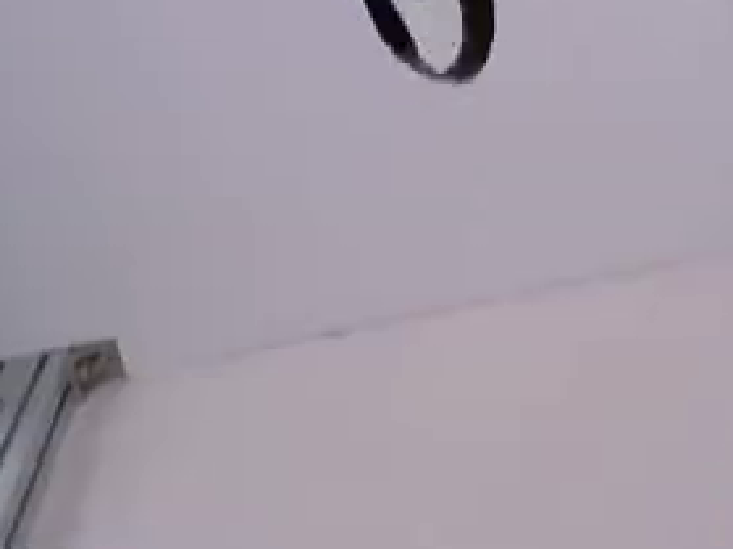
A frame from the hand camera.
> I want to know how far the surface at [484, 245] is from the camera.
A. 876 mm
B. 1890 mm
A. 876 mm
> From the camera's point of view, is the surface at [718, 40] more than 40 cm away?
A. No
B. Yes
B. Yes
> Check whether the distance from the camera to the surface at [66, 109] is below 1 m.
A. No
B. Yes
B. Yes
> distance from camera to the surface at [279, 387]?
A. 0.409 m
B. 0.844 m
B. 0.844 m
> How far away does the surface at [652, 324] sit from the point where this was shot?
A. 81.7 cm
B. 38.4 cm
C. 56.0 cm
A. 81.7 cm
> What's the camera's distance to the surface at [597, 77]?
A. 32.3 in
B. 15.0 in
A. 32.3 in
